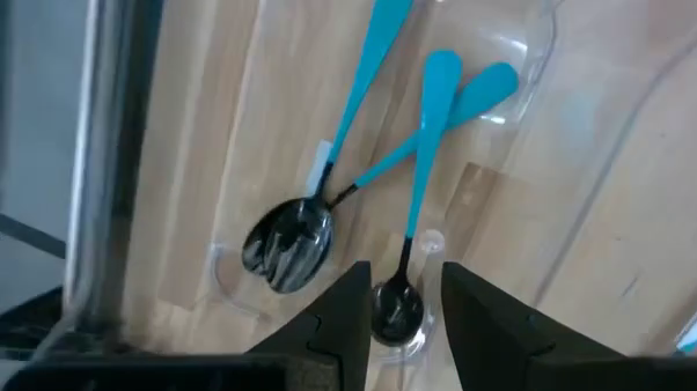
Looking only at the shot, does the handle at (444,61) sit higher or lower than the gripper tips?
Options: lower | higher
higher
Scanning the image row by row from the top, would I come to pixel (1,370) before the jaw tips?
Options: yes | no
no
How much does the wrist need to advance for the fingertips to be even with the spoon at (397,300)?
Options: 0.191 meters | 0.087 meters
0.087 meters
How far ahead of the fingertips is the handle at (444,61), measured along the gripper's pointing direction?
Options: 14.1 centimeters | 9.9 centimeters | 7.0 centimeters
9.9 centimeters
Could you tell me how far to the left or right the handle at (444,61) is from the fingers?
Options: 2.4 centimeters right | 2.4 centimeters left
2.4 centimeters right
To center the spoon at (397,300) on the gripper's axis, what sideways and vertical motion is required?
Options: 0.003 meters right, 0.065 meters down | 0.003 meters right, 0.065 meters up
0.003 meters right, 0.065 meters down
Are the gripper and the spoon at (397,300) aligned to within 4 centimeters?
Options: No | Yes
No
